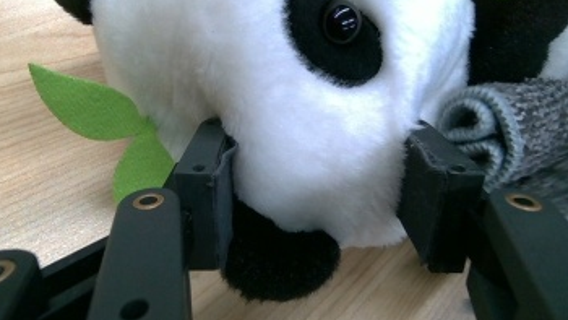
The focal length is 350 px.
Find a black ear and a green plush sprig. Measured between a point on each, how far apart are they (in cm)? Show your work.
Black ear: at (281, 263), depth ≈ 10.7 cm
Green plush sprig: at (90, 108), depth ≈ 12.8 cm
Offset in the image plane ≈ 8.5 cm
Depth offset = 12.8 - 10.7 = 2.1 cm
Distance = √(offset in the image plane² + depth offset²) = √(8.5² + 2.1²) = 8.8 cm
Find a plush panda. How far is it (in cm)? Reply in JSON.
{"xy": [301, 41], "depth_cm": 9.8}
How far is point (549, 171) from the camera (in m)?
0.139
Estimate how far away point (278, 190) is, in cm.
10.3
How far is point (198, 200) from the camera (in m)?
0.073
